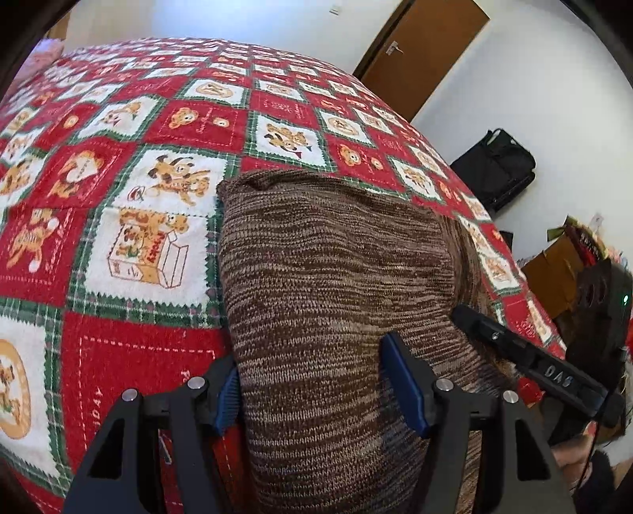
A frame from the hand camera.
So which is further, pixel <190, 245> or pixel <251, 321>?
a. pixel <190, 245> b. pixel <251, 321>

a

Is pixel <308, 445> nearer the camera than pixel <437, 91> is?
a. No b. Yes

b

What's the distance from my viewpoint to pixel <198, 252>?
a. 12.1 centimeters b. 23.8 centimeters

a

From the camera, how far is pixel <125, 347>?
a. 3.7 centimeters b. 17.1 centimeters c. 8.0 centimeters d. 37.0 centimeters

c

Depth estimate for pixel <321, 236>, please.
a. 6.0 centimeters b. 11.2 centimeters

b

